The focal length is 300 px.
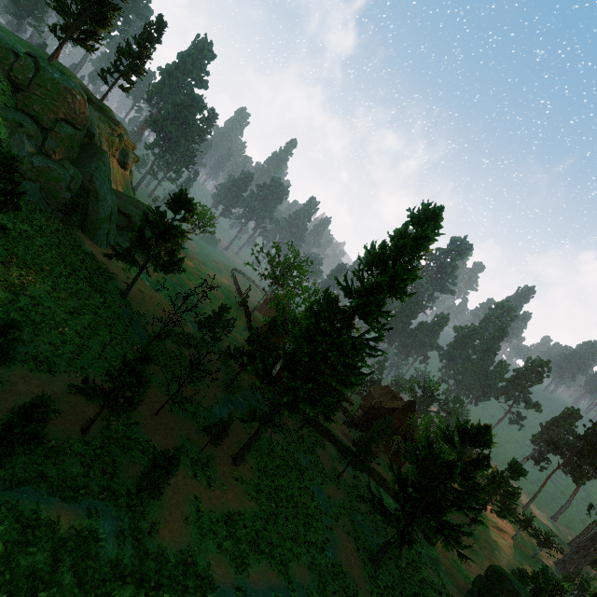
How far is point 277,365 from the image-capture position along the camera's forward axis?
35.2m

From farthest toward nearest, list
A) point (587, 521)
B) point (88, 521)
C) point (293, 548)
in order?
point (587, 521), point (293, 548), point (88, 521)

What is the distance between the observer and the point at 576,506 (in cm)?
7912

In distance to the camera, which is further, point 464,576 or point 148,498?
point 464,576

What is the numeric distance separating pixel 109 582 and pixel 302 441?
866 inches

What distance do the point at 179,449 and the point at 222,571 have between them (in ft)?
23.2

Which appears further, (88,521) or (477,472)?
(477,472)

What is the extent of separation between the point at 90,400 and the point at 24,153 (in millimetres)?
24544

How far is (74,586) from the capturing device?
10.7m

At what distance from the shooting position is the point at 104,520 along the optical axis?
1331 centimetres

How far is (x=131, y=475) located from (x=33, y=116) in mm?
30966

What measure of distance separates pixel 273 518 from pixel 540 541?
5012 cm

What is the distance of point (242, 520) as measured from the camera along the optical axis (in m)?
20.0

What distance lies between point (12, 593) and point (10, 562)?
90 centimetres

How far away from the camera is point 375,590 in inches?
835

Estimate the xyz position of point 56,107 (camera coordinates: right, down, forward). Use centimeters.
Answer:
(-2186, -1722, 2695)

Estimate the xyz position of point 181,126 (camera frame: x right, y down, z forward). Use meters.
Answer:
(-30.64, -45.04, 78.12)

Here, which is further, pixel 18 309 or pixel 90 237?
pixel 90 237

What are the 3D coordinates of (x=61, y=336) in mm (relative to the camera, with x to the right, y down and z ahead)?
(-15720, 2502, 19766)

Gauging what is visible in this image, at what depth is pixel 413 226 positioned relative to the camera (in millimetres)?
21484

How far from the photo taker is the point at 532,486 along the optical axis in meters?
79.8

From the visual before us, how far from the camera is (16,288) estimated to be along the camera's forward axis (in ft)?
62.1

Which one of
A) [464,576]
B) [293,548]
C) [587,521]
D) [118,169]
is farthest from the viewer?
[587,521]
